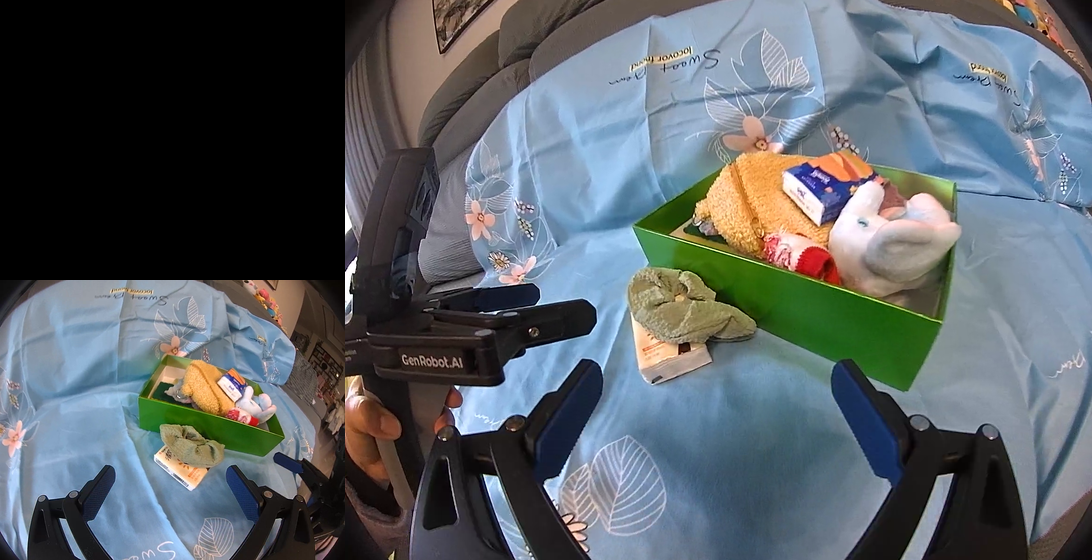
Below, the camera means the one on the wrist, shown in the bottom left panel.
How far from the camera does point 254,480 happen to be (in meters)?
0.197

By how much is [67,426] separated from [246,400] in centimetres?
36.8

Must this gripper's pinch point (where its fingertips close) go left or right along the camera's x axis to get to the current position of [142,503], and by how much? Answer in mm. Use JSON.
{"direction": "left", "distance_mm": 39}

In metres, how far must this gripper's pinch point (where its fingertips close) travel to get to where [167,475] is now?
0.071

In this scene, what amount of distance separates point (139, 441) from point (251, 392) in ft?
0.783

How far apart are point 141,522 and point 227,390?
0.855 feet

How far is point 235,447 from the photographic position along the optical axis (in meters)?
0.227

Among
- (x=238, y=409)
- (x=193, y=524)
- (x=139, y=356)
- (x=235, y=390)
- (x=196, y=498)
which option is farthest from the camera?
(x=139, y=356)

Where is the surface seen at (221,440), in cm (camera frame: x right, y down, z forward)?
(8.7, 2.3, 21.9)

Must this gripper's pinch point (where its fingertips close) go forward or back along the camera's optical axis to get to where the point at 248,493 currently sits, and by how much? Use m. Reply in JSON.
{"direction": "back", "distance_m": 0.063}

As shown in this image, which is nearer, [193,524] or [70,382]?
[193,524]

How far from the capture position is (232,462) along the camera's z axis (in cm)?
21.7

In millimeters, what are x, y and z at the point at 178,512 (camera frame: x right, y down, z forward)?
(10, 117, 154)

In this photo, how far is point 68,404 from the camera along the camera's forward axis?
247 mm

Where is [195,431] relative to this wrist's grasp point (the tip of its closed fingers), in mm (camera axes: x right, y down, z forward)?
(35, -28, 60)

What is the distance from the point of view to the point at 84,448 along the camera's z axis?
0.193 m

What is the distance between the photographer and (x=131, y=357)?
0.256m

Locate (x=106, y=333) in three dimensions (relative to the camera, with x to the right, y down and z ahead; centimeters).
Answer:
(-13.6, -19.5, 20.1)

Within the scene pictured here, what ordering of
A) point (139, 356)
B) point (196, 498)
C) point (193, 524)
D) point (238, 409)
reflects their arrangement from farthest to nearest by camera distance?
point (139, 356) > point (238, 409) > point (196, 498) > point (193, 524)

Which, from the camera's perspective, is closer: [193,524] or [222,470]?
[193,524]

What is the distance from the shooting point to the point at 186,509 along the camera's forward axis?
6.23 inches

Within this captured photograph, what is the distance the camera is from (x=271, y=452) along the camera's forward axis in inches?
9.83

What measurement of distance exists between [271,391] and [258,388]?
328 mm

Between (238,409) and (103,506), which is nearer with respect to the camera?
(103,506)

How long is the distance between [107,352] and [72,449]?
205 mm

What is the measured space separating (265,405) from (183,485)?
0.230 metres

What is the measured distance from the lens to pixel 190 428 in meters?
0.195
